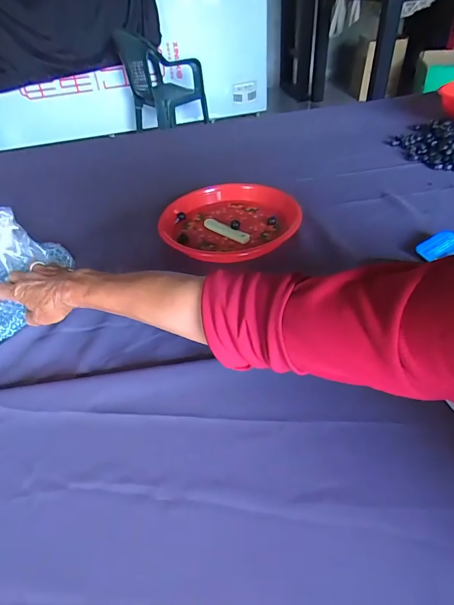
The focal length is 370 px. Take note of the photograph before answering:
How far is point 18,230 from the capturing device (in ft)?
1.71

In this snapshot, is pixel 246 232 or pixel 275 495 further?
pixel 246 232

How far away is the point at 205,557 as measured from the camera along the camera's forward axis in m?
0.28

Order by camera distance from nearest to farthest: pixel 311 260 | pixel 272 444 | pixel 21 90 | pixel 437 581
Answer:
pixel 437 581 → pixel 272 444 → pixel 311 260 → pixel 21 90

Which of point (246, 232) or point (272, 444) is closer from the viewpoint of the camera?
point (272, 444)

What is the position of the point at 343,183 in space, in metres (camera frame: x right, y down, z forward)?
(0.234, -0.239, 0.765)

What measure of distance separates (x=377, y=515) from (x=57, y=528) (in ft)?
0.85

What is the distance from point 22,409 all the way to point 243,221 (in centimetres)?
46.1

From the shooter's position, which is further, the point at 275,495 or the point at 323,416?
the point at 323,416

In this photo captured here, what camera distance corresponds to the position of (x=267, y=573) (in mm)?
273

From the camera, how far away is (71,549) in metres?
0.29

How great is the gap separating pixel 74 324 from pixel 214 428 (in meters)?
0.26

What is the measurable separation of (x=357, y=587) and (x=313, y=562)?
0.106ft

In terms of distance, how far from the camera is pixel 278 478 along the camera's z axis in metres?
0.33

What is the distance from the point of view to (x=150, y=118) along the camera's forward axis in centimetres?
236.9

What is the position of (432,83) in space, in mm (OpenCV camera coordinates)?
(1254, -1338, 2348)

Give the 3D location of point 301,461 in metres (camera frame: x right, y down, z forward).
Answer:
(0.067, 0.144, 0.335)

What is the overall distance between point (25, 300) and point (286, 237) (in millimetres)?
383

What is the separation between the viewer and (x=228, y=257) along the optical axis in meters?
0.57

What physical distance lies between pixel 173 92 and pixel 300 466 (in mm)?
2665

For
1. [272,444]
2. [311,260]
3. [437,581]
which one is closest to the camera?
[437,581]

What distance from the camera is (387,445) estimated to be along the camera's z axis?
33.9 cm

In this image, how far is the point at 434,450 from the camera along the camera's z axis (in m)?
0.33
